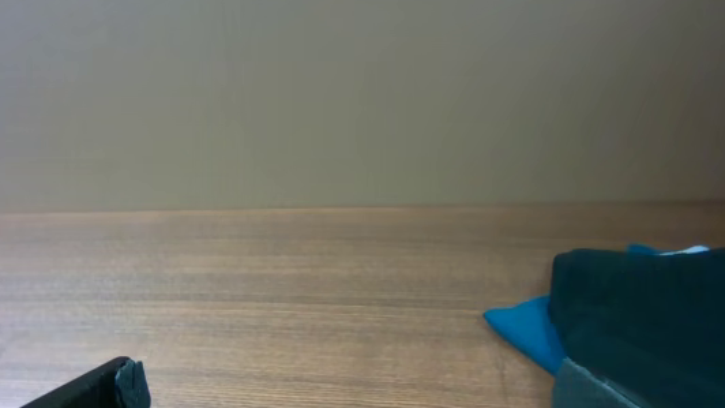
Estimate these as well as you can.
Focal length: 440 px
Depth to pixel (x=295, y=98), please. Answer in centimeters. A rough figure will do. About 57 centimeters.
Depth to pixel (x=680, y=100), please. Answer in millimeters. About 536 millimeters.
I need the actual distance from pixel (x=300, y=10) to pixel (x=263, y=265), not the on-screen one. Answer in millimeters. About 301 millimeters.
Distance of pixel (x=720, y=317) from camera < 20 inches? Yes.
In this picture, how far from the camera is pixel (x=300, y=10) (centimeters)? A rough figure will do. About 52 centimeters.
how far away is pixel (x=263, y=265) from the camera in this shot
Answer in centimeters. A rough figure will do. About 50 centimeters.
